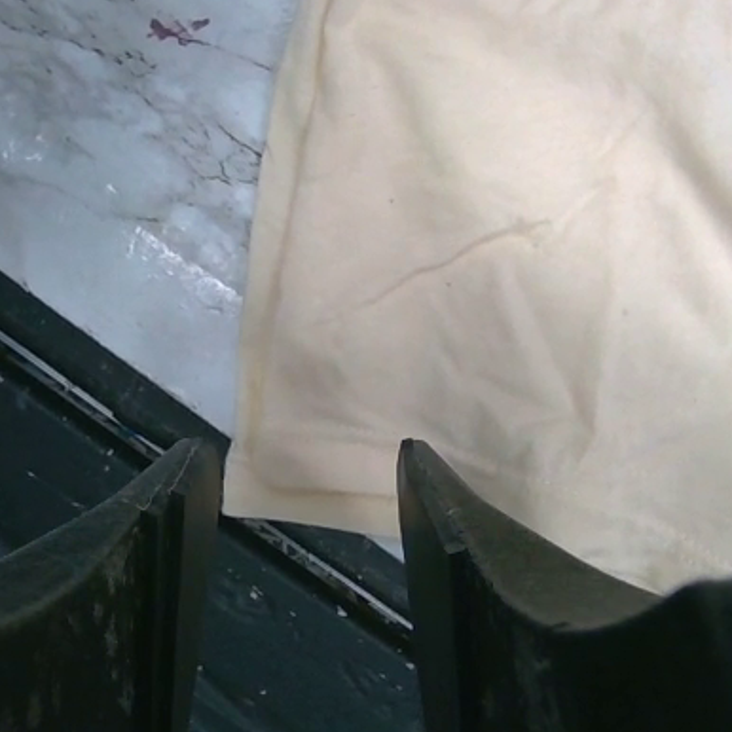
Along the tool's pointing axis, how far past the tip is the beige underwear at pixel (598, 220), in m? Answer: Approximately 0.06 m.
gripper axis vs the beige underwear at pixel (598, 220): inside 0.05 m? Answer: No.
